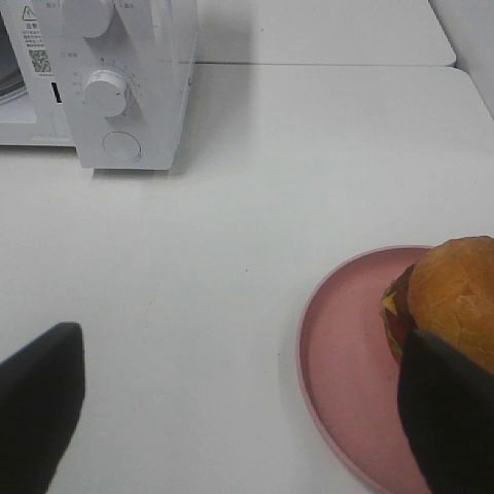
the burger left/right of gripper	right
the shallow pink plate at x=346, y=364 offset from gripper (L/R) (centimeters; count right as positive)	+7.4
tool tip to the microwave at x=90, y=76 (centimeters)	38.5
